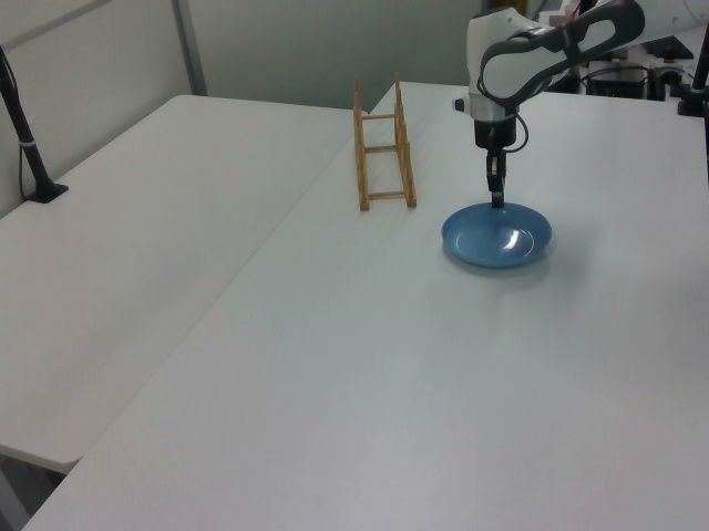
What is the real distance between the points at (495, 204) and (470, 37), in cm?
31.9
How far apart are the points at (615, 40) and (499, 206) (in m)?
0.425
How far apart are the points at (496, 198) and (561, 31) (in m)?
0.382
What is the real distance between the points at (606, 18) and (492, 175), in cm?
35.4
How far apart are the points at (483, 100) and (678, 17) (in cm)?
34.6
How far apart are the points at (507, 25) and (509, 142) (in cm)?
20.4
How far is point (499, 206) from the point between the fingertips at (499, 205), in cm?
0.9
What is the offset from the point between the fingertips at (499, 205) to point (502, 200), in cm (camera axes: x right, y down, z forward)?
0.3, -0.7, -1.6
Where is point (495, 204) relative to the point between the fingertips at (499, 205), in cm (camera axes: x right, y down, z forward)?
-1.0, -0.1, -1.7
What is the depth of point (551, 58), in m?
1.000
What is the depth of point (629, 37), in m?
0.939
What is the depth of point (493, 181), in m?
1.246
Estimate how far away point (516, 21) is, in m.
1.118
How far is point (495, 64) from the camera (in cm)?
104.7
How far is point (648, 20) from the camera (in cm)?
92.8
